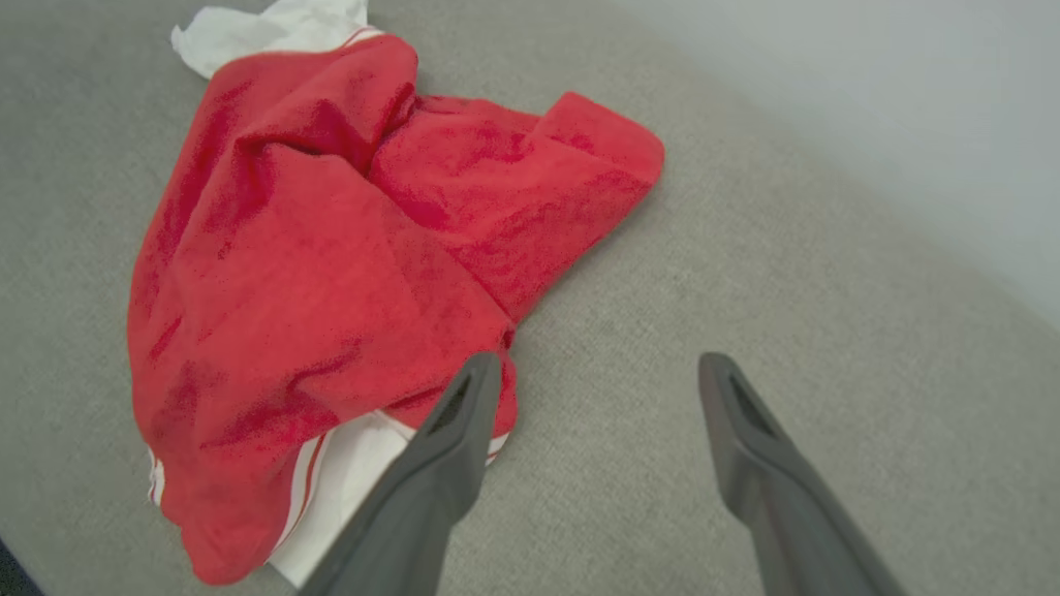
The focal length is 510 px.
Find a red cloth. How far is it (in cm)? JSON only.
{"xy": [380, 212], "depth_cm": 22.1}
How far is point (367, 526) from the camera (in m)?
0.071
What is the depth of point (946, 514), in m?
0.280
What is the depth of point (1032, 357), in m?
0.350
